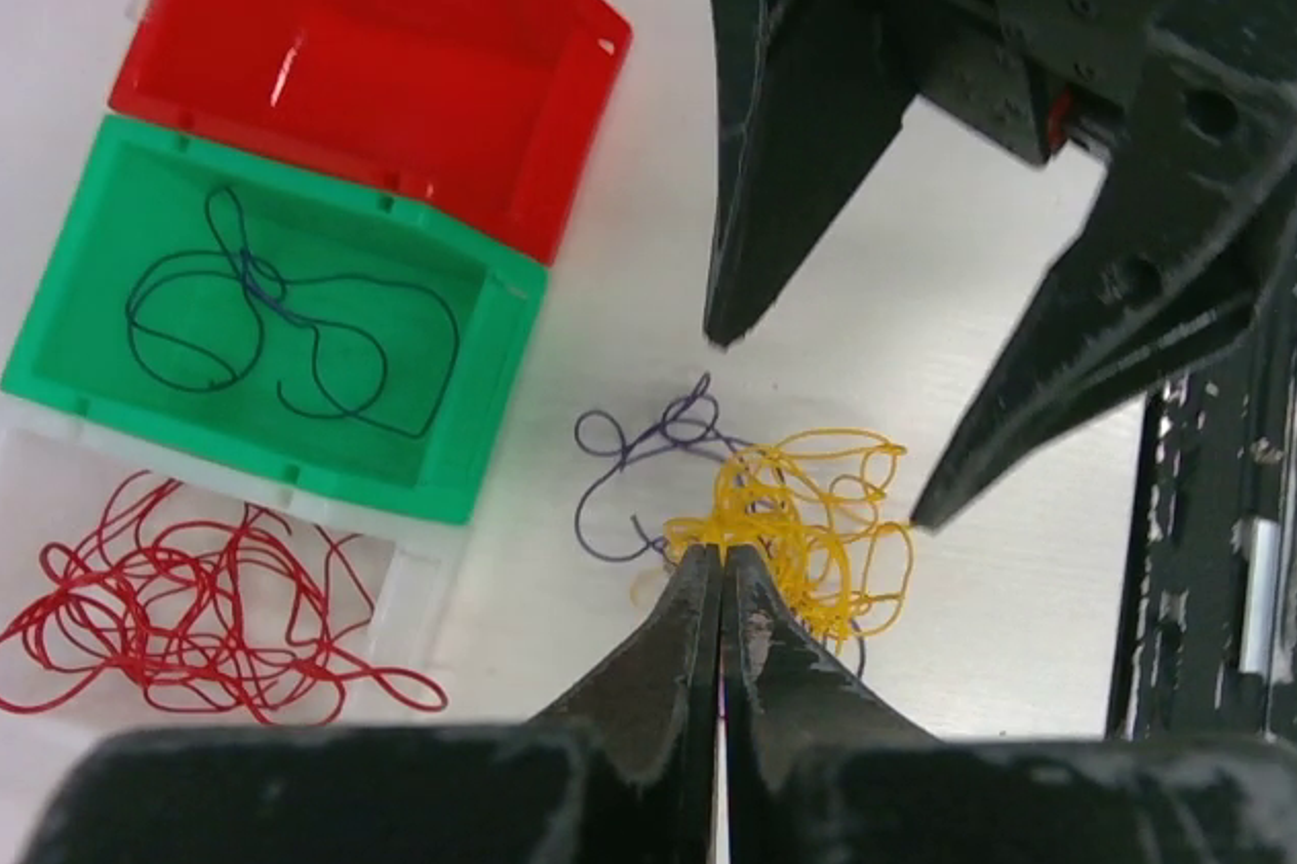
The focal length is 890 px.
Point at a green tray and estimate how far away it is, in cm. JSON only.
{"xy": [269, 351], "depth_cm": 41.6}
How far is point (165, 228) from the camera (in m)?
0.388
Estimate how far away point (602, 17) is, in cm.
38.9
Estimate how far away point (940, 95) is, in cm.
20.7
